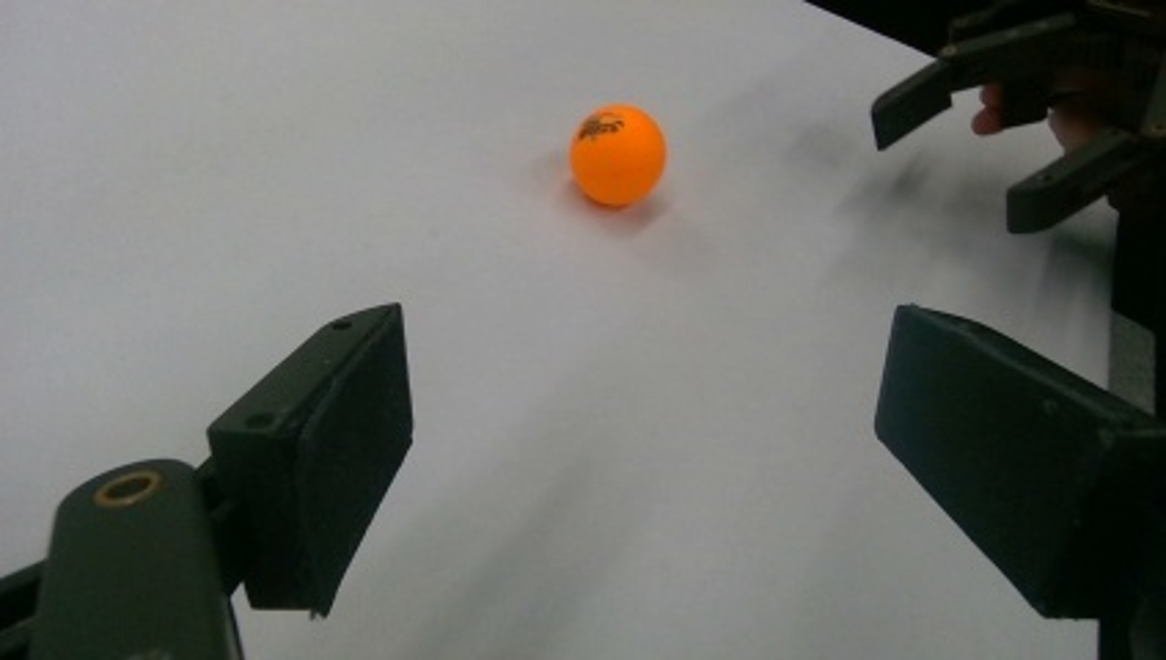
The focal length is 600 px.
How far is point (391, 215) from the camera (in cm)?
22.9
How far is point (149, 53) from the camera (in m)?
0.265
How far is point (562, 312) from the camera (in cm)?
21.5
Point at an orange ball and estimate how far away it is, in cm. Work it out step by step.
Pixel: (617, 144)
Edges: (617, 105), (617, 204)
Size in pixels = 204 − 105 = 99 px
Real size ≈ 3.8 cm
Depth = focal length × real size / size in pixels = 600 × 3.8 / 99 = 23.0 cm
